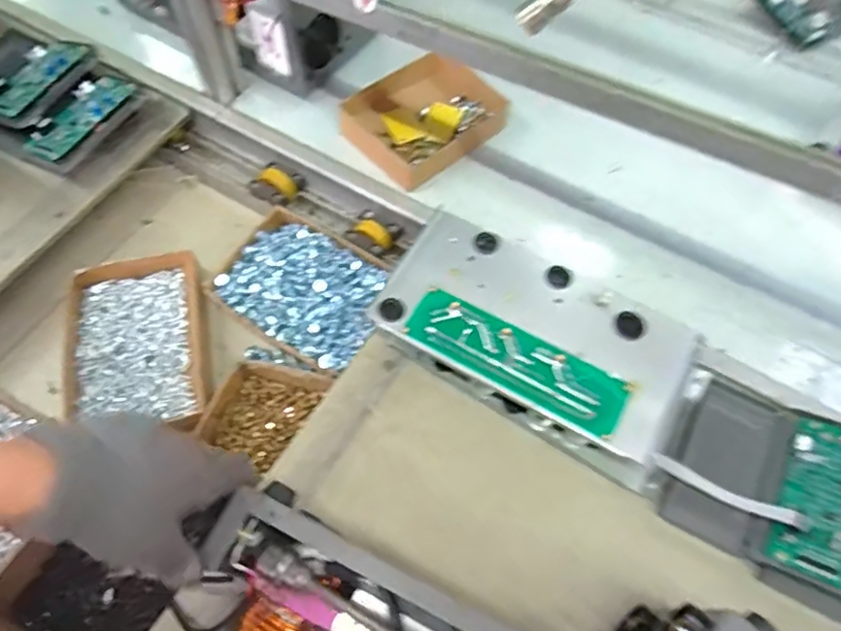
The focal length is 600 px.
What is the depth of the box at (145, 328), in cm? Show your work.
Edges: (181, 250), (181, 427)
Actual size: about 20.2 cm
Size in pixels = 427 - 250 = 177 px
Depth = focal length * actual size / size in pixels = 600 * 20.2 / 177 = 68.5 cm
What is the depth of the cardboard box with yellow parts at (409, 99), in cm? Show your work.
Edges: (364, 155), (480, 77)
Actual size: about 17.8 cm
Size in pixels = sqrt((480 - 364)^2 + (155 - 77)^2) = 140 px
Depth = focal length * actual size / size in pixels = 600 * 17.8 / 140 = 76.3 cm
